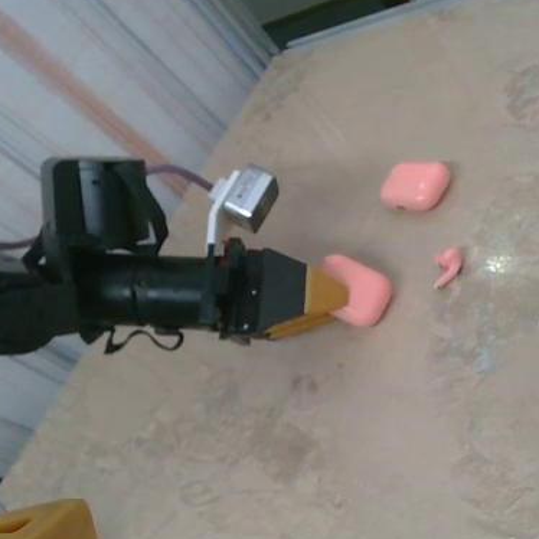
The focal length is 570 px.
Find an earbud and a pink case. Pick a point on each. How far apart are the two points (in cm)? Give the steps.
Earbud: pixel (451, 257), depth ≈ 41.1 cm
Pink case: pixel (415, 185), depth ≈ 46.4 cm
Difference in the image plane ≈ 6.7 cm
Depth difference = 46.4 - 41.1 = 5.3 cm
Distance = √(difference in the image plane² + depth difference²) = √(6.7² + 5.3²) = 8.5 cm
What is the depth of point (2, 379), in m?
0.723
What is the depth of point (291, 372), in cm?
46.8
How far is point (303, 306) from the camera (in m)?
0.403
